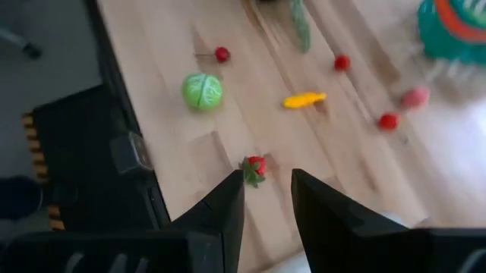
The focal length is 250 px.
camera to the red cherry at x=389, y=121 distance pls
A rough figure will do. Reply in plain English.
Looks like 14 inches.

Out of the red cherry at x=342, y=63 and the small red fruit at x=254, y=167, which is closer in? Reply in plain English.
The small red fruit, I think.

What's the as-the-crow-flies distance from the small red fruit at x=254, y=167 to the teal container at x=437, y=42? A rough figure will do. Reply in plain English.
Around 14 inches, point to point.

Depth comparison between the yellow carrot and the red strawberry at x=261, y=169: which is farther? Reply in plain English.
the yellow carrot

